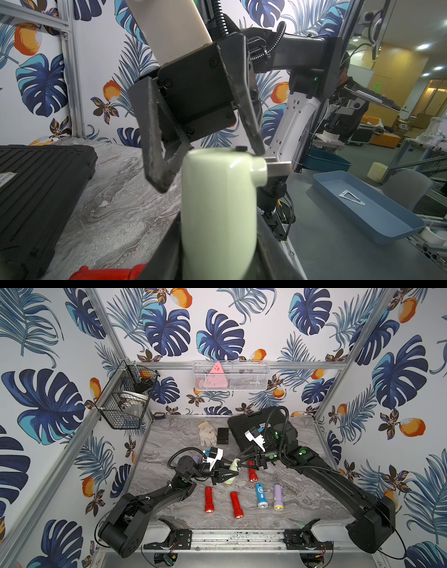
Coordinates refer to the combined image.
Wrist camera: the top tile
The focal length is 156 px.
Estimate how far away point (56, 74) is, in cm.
59.2
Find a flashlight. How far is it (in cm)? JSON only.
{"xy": [217, 206], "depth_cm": 6.4}
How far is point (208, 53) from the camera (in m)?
0.125
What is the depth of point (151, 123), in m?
0.093
